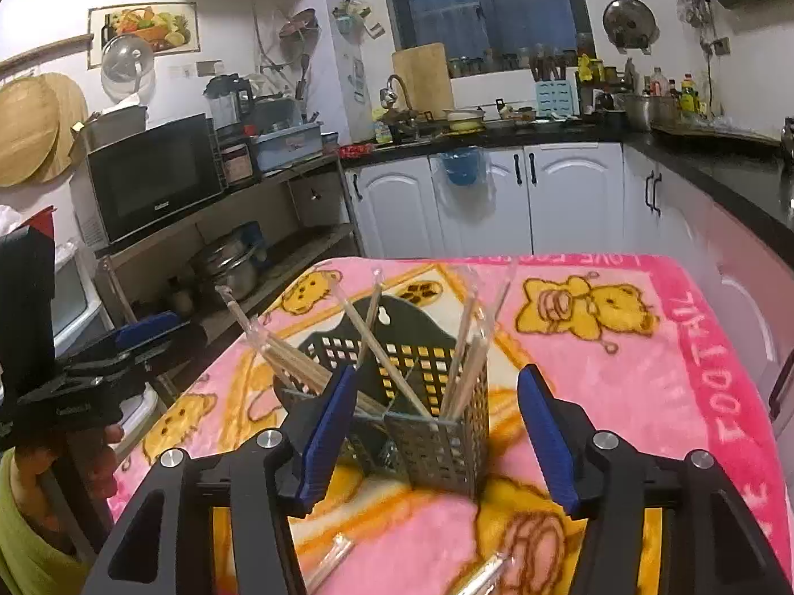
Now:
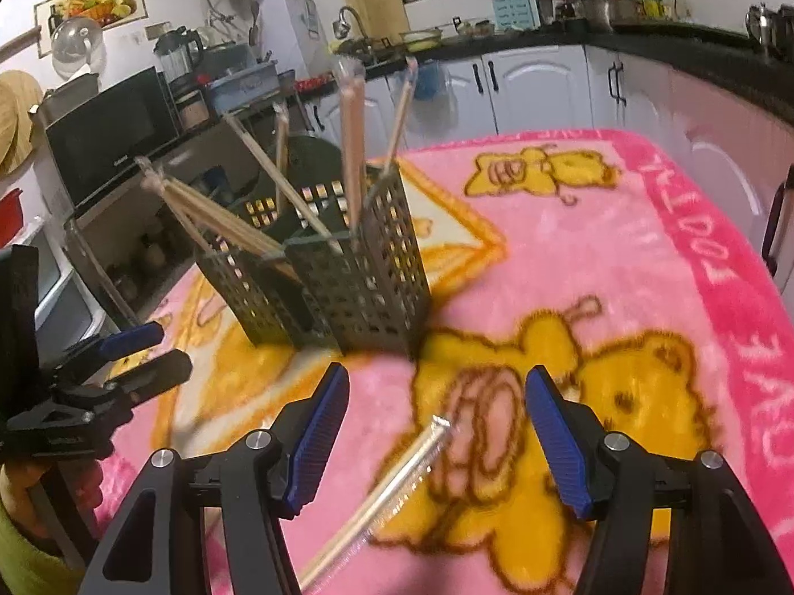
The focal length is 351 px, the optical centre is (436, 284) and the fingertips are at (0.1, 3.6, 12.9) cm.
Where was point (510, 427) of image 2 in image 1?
[552, 561]
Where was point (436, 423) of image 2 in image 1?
[496, 557]
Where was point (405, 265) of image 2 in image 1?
[480, 430]
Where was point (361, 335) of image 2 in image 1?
[433, 478]
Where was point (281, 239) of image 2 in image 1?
[368, 394]
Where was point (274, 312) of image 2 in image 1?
[349, 447]
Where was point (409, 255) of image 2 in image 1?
[483, 421]
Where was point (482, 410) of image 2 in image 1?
[532, 547]
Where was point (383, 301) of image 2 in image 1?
[463, 463]
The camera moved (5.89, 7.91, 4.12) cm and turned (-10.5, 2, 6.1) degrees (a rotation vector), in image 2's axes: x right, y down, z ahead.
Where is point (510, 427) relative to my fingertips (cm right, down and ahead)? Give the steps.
In image 1: (552, 561)
Lens distortion: too large to triangulate
Depth by eye ≈ 19.3 cm
Right of the camera ≈ 4.4 cm
Down from the camera ≈ 8.5 cm
From the fingertips = (right, down, depth) − fingertips = (4.4, 8.5, 19.3) − (0.1, 3.6, 12.9) = (4.3, 4.9, 6.4) cm
Between the fingers? no
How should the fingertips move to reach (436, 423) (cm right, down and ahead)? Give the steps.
In image 1: (496, 557)
Lens distortion: too large to triangulate
Depth by eye ≈ 20.5 cm
Right of the camera ≈ 0.0 cm
Down from the camera ≈ 8.6 cm
From the fingertips = (right, down, depth) − fingertips = (0.0, 8.6, 20.5) − (0.1, 3.6, 12.9) = (-0.1, 5.0, 7.6) cm
Between the fingers? no
